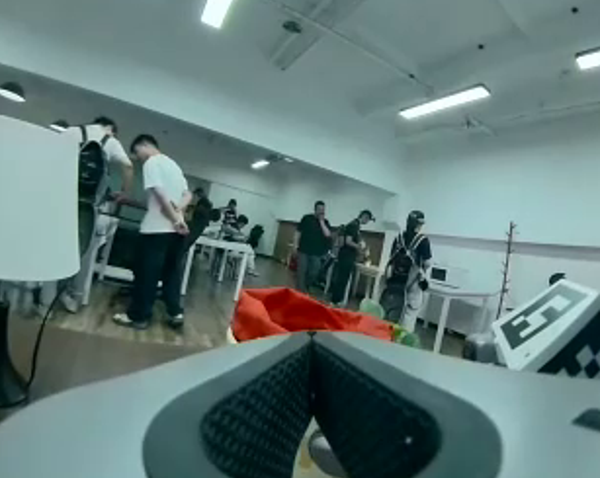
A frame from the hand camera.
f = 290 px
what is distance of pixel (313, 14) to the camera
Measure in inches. Its depth is about 104.0 inches.
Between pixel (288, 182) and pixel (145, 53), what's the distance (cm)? ~339.8 centimeters
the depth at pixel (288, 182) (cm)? 567.8 centimeters.
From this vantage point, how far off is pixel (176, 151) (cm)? Looks like 490.6 centimeters.
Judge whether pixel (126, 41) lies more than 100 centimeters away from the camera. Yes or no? yes
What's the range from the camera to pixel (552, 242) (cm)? Depth: 291.5 centimeters.
